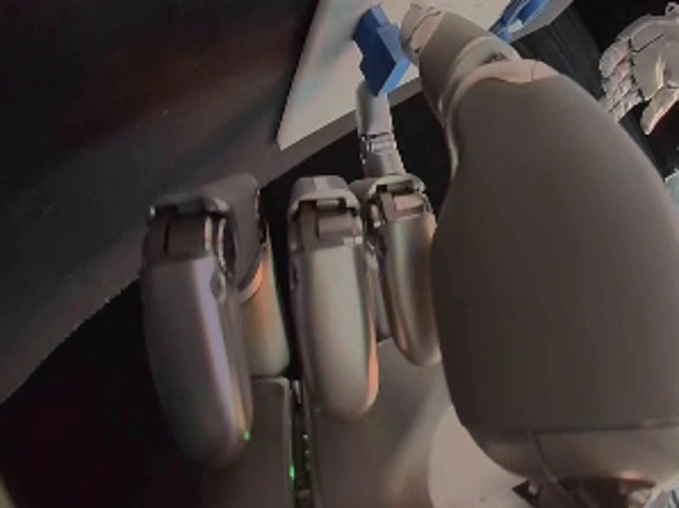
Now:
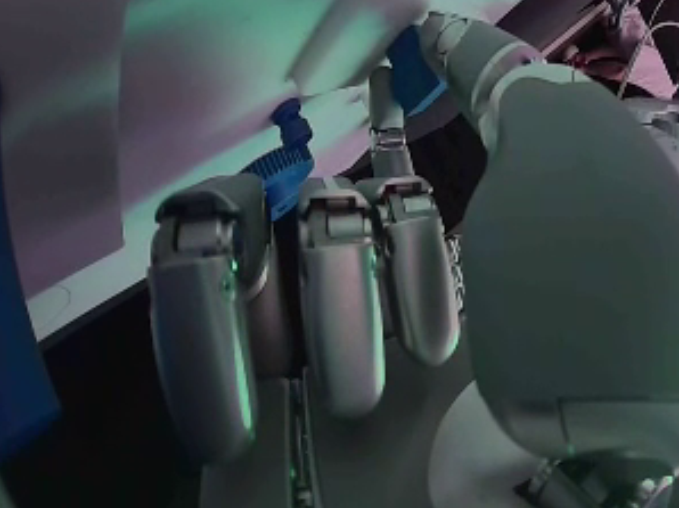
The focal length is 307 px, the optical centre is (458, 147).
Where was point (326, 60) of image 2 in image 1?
out of view
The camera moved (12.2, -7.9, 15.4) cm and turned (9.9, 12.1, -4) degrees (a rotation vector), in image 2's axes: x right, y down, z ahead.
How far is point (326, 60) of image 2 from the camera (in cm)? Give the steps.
In image 1: out of view, so can't triangulate
Estimated depth ≈ 10.3 cm
